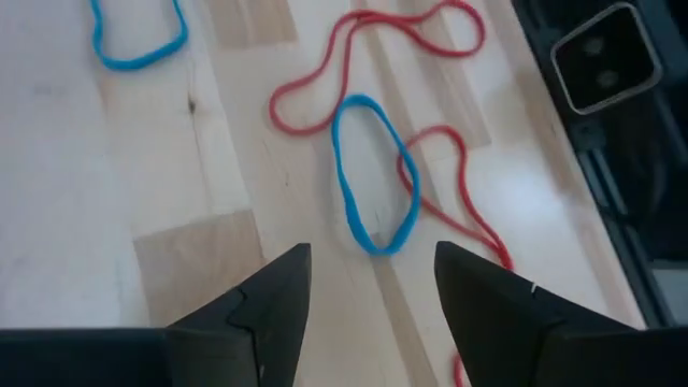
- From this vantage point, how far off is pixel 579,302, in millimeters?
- 183 millimeters.
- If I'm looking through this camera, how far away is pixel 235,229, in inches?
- 5.6 inches.
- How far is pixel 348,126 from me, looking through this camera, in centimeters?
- 16.7 centimeters.
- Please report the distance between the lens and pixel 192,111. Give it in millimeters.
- 148 millimeters.
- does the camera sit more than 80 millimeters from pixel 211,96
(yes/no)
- Yes.
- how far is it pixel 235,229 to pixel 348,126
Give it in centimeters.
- 7.0 centimeters.
